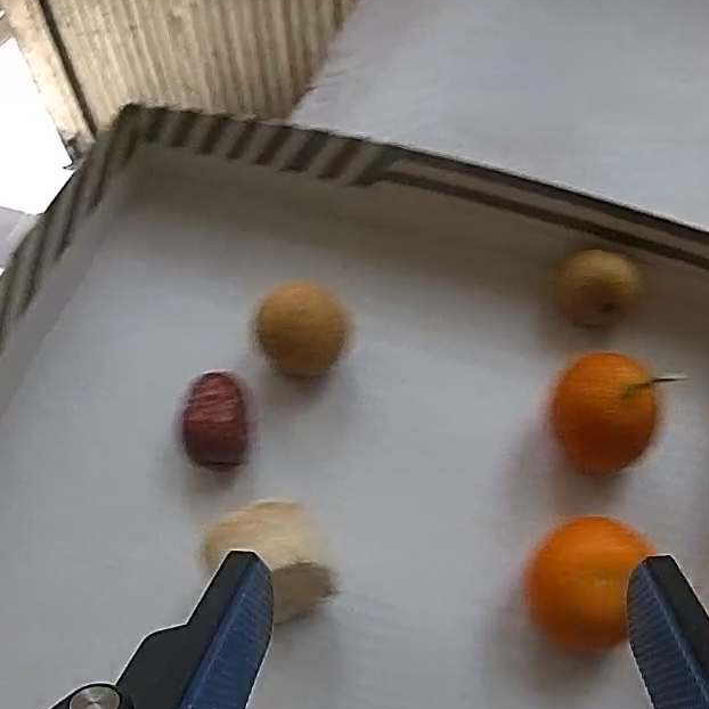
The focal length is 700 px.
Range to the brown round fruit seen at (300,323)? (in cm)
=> 18.9 cm
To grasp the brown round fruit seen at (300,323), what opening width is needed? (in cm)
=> 2.7 cm
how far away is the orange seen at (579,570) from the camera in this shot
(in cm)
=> 15.9 cm
